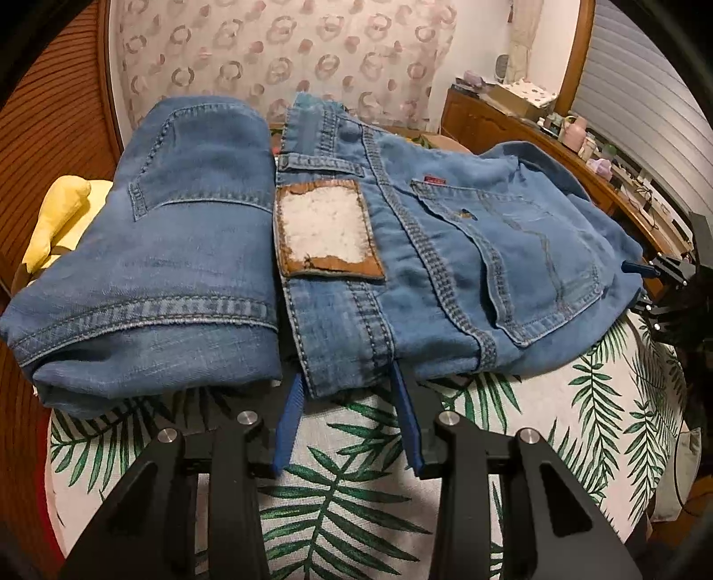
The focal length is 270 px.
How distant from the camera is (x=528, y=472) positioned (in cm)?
5.1

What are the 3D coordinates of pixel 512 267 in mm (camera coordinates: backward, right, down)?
(-143, 96, -19)

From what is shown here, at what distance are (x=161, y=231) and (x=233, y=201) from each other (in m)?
0.04

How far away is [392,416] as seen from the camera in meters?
0.12

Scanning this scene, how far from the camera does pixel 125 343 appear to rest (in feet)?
0.25

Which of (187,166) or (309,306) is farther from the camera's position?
(187,166)

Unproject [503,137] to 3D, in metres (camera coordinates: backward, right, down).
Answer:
(-1.252, 0.916, -0.966)

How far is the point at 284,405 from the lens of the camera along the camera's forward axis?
0.276 ft

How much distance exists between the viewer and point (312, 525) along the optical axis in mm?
84

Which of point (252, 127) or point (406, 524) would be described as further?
point (252, 127)

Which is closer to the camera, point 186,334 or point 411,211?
point 186,334

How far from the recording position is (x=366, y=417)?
0.12 metres

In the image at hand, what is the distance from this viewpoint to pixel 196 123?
165mm

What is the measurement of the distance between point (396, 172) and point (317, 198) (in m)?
0.08

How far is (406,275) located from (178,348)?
104mm

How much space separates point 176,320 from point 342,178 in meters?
0.12

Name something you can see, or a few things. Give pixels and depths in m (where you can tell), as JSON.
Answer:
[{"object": "folded leg", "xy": [178, 250], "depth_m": 0.104}, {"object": "yellow soft toy", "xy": [63, 214]}, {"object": "wooden sideboard", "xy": [535, 134], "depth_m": 1.036}, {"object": "leaf-print cloth", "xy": [348, 482], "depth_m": 0.099}, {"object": "patterned curtain", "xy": [290, 58]}]

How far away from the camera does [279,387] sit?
9.5 cm
